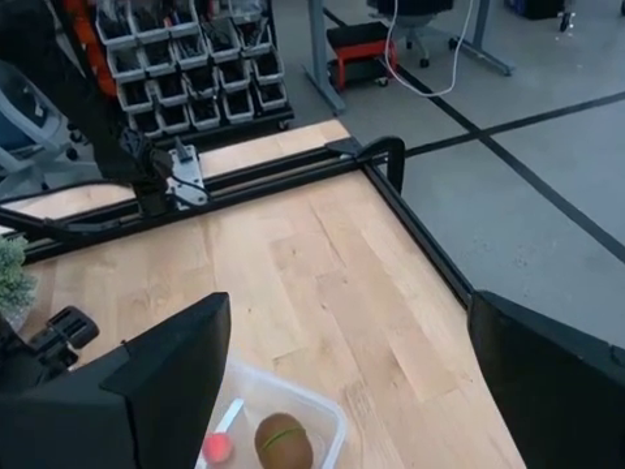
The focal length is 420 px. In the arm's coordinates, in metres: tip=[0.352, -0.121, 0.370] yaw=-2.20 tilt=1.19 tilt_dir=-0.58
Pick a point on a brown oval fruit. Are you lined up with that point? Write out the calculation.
Brown oval fruit: at (281, 440)
Where the gripper would land if lowered vertically: below the picture
Error right in the picture ≈ -0.070 m
Error up in the picture ≈ 0.096 m
Picture right, in the arm's axes = (cos(yaw), sin(yaw)) = (cos(-2.20), sin(-2.20)) = (-0.589, -0.808)
Picture up, in the arm's axes = (-sin(yaw), cos(yaw)) = (0.808, -0.589)
Move = error right × picture right + error up × picture up = -0.070 × (-0.589, -0.808) + 0.096 × (0.808, -0.589) = (0.119, 0.000) m
Target = tip + move = (0.352, -0.121) + (0.119, 0.000) = (0.471, -0.121) m
Distance to move = √(0.119² + 0.000²) = 0.119 m
Lined up (within 0.02 m)? 0.119 ≥ 0.02, so no
